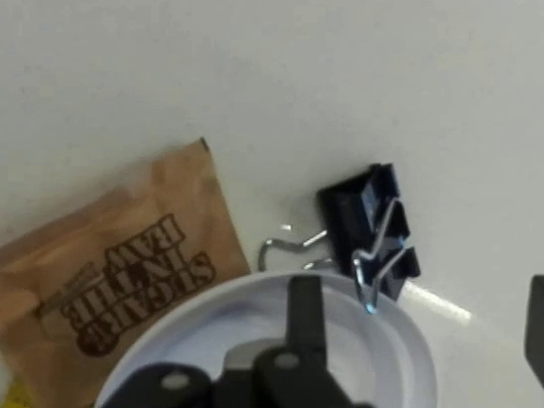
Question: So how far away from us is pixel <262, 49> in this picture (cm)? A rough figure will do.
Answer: Roughly 17 cm.

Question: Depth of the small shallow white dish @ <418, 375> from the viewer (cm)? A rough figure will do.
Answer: Looks like 19 cm.

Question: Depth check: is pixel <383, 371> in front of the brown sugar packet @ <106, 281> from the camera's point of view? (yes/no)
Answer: no

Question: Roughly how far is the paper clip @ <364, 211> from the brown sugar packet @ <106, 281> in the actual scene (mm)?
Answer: Roughly 65 mm.

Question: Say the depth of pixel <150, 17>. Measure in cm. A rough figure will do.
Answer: It's about 16 cm away.

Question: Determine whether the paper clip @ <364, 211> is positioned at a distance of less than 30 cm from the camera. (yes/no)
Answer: yes

